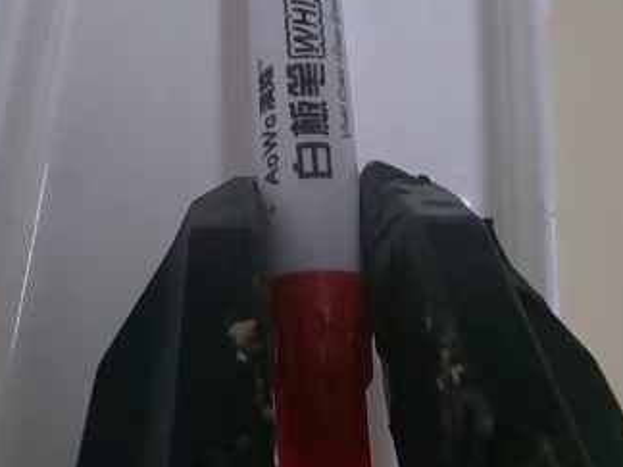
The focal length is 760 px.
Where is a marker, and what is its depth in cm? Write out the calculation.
Location: (300, 83)
Edges: (258, 164), (354, 157)
Size in the image = sqrt((354 - 258)^2 + (164 - 157)^2) = 96 px
True size ≈ 1.2 cm
Distance from the camera = focal length * true size / size in the image = 760 * 1.2 / 96 = 9.5 cm
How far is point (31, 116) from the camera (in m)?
0.14
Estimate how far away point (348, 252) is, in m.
0.09
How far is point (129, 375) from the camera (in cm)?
6.5
